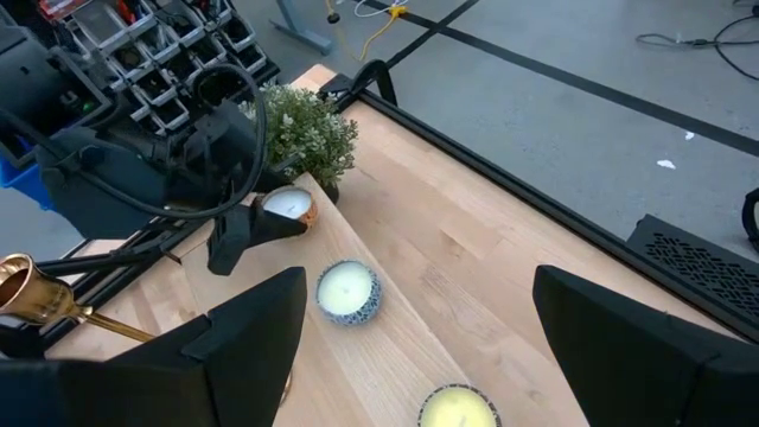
**In the image from the wrist camera, what shift lines the gripper up on the blue-patterned candle at pixel (345, 294)? Use a full sentence.**
The in-plane displacement between the gripper axis and the blue-patterned candle at pixel (345, 294) amounts to 45 millimeters to the left and 141 millimeters down.

**Would the blue-patterned candle at pixel (345, 294) remain out ahead of the end effector after it moves 110 millimeters forward? Reply YES or NO.**
YES

